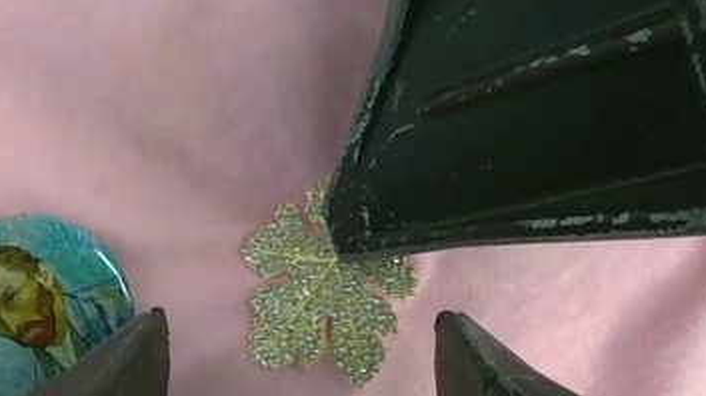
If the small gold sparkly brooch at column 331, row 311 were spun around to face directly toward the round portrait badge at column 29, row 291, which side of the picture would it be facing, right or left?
left
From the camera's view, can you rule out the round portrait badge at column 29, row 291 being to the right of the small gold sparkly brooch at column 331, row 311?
yes
